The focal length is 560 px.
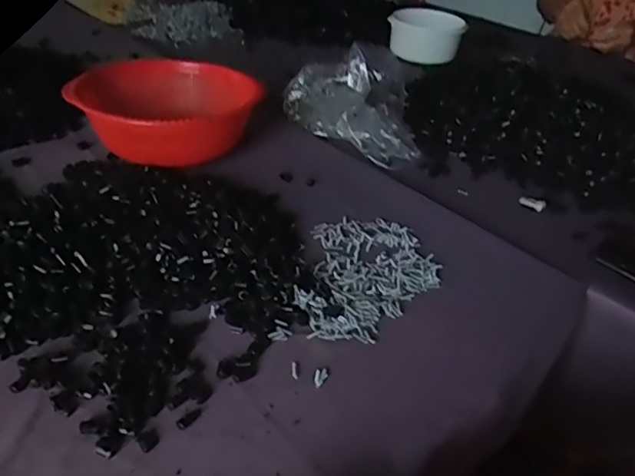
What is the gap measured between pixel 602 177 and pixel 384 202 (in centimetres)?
36.6

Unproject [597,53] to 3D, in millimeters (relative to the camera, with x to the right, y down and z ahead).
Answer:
(623, -410, 1251)

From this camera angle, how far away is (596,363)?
2.274ft

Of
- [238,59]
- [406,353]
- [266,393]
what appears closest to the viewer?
[266,393]

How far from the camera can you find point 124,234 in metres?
0.583

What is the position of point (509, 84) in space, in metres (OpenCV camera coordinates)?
(0.337, -0.270, 0.987)

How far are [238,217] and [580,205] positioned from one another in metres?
0.488

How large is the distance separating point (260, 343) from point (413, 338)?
14.8cm

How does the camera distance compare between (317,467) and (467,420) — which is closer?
(317,467)

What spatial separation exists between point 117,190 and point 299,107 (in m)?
0.373

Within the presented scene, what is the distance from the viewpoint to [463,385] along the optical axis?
517mm

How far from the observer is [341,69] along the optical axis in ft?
2.964

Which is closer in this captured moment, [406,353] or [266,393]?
[266,393]

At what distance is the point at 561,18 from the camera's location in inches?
57.05

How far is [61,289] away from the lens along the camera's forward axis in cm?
53.3

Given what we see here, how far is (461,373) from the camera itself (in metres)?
0.526

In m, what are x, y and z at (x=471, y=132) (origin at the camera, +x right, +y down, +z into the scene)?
(0.252, -0.172, 0.917)

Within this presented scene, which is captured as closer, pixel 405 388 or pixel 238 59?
pixel 405 388

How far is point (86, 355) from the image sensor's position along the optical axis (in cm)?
48.7

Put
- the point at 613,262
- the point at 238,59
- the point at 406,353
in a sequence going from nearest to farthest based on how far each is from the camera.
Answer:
1. the point at 406,353
2. the point at 613,262
3. the point at 238,59

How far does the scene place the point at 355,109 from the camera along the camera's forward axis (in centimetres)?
89.3

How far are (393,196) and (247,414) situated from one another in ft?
1.204

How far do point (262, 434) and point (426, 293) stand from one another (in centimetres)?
24.3
